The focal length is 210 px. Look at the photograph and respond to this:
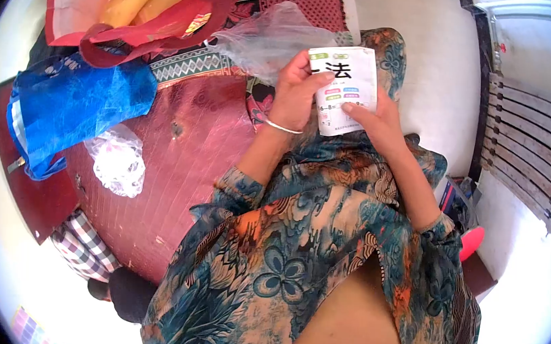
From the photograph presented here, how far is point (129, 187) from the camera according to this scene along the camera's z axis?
1.559 feet

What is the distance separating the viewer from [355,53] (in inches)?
8.47

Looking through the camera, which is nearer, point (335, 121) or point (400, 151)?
point (400, 151)

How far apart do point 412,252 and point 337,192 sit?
12.6 centimetres

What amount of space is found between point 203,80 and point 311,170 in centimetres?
32.0

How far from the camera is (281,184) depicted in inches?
12.54

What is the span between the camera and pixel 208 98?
43.8 cm

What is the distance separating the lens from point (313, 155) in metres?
0.334

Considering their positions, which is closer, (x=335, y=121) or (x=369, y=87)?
(x=369, y=87)

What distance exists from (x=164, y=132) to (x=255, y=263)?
462 millimetres

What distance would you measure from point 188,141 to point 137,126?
0.182m

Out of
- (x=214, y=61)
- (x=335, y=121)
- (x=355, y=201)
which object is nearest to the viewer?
(x=355, y=201)

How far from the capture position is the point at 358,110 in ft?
0.899

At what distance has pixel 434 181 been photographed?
1.546 feet

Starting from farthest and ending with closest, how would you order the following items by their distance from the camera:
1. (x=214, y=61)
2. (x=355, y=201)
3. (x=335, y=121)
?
(x=214, y=61) → (x=335, y=121) → (x=355, y=201)

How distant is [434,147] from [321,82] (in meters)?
1.025

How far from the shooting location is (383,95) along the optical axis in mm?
252

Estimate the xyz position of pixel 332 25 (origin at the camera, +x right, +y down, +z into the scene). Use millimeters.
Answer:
(115, -301, 338)

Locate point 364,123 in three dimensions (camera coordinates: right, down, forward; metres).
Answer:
(0.127, -0.069, 0.273)

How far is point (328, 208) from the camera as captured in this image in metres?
0.224

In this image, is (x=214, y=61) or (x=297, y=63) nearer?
(x=297, y=63)

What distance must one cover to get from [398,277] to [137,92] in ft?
1.912

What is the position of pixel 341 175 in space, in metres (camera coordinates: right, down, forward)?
(0.093, 0.006, 0.282)
